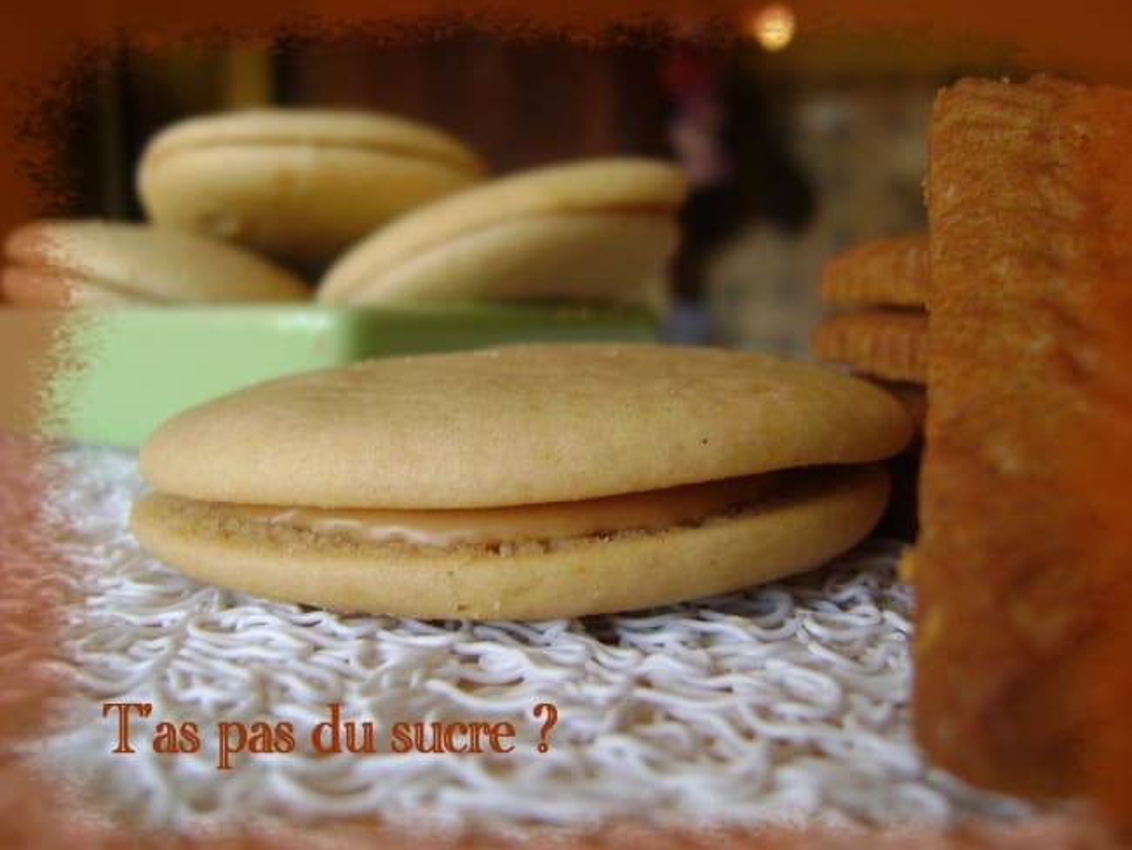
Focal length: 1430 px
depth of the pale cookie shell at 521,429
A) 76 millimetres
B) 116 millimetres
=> B
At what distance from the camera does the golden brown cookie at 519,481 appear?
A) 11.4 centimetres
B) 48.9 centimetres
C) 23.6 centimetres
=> A
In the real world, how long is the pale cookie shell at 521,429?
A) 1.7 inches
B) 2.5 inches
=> B
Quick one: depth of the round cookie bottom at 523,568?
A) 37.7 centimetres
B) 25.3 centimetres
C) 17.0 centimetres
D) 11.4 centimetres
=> D
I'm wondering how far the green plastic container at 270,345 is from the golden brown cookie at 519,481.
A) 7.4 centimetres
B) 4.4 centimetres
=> A
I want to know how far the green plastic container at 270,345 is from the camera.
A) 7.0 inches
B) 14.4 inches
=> A
